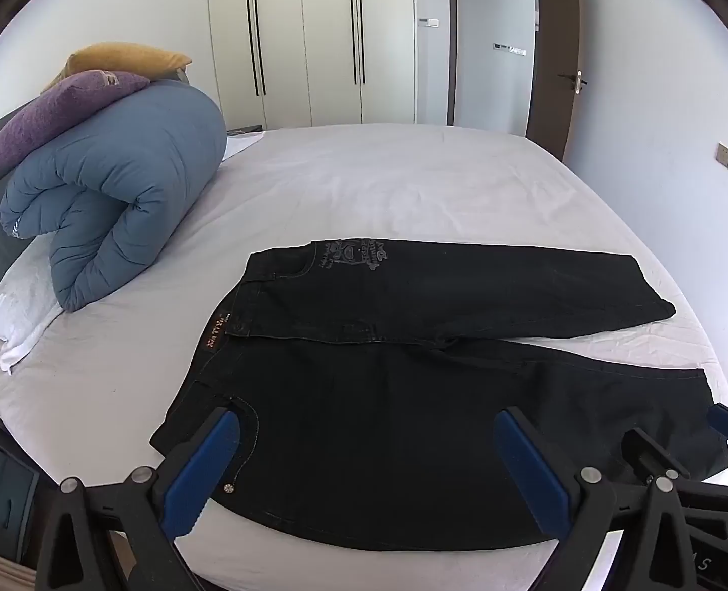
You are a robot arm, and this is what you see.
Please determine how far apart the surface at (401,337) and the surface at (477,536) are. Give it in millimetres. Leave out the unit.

240

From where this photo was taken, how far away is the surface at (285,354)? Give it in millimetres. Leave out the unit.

350

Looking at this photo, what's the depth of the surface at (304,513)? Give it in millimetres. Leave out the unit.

211

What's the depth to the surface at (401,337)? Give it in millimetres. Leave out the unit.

368

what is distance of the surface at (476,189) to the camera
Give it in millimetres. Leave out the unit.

730

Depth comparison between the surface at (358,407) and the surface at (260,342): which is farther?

surface at (260,342)

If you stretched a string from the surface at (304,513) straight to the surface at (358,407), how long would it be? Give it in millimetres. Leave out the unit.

125

